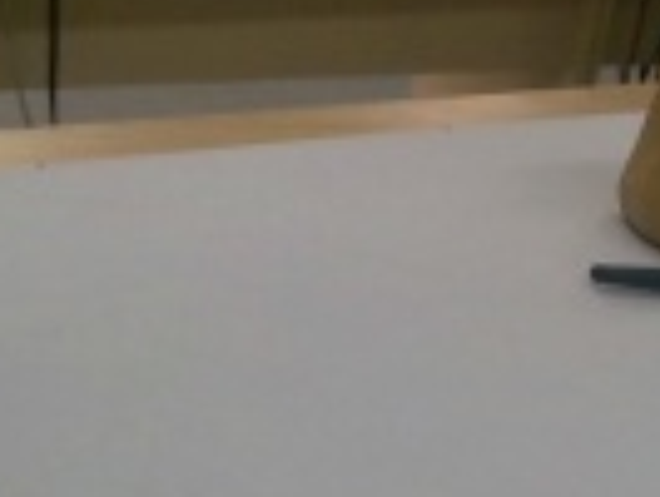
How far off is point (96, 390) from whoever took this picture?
30.2 cm.
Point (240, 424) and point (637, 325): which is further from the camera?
Point (637, 325).
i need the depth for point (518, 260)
40.7 cm.
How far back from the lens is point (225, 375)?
31.5 cm.
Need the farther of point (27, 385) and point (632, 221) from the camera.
Point (632, 221).
